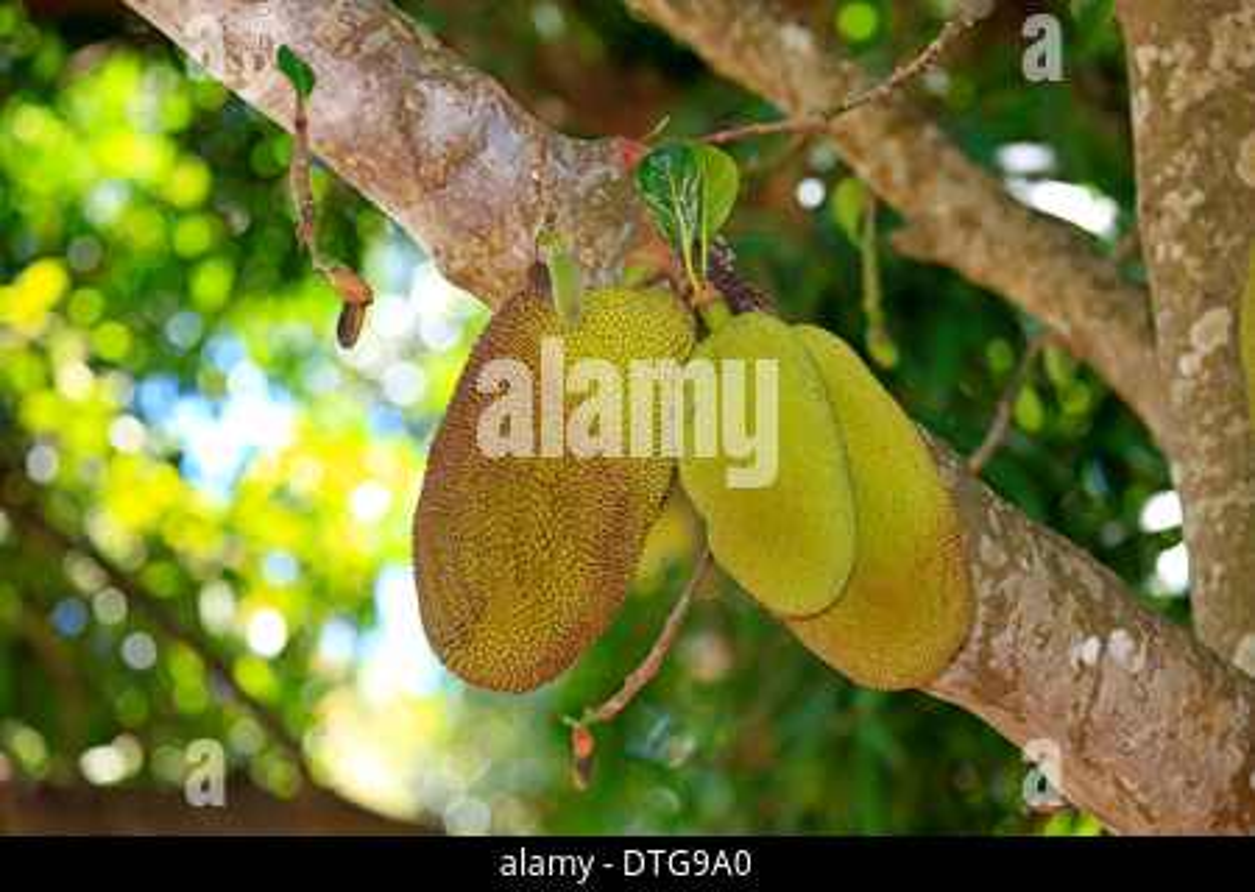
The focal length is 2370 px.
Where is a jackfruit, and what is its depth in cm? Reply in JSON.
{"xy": [542, 486], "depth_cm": 186.6}
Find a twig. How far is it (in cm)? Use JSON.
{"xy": [849, 104], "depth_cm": 210.2}
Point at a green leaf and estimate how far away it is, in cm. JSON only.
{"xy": [687, 193], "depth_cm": 199.9}
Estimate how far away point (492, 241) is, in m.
2.06
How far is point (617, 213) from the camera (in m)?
2.08
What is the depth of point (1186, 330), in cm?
249.8
